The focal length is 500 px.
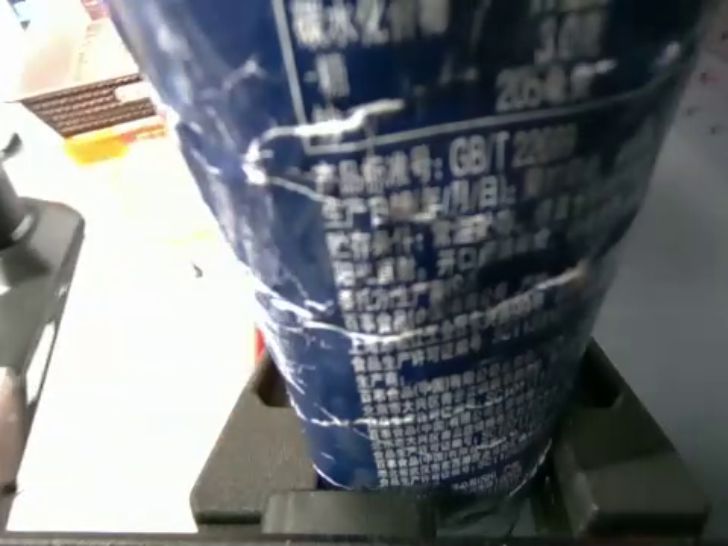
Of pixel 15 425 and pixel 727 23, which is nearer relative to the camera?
pixel 727 23

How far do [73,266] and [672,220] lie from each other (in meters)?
0.523

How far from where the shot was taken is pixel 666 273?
271 mm

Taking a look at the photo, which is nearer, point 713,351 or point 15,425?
point 713,351

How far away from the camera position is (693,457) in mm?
202

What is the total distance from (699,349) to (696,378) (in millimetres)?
18

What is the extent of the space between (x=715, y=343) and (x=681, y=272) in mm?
49

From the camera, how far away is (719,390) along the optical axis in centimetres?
22.0

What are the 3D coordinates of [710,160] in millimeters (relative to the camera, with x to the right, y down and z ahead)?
(214, -70, 298)

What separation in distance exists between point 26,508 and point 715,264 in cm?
48.9

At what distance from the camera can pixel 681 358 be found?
23.4cm

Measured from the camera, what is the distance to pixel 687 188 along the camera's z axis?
0.318 m

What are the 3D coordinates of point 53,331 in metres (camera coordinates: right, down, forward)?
(-0.276, 0.052, 0.456)

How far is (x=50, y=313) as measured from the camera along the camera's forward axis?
0.454 meters

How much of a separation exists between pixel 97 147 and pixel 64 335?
0.344 meters

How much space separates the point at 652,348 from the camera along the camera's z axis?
9.42 inches

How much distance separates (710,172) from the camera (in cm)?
29.9

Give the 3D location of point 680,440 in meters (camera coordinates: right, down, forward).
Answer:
(0.135, 0.072, 0.207)

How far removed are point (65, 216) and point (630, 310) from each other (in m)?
0.525

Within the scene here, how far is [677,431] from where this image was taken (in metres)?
0.210
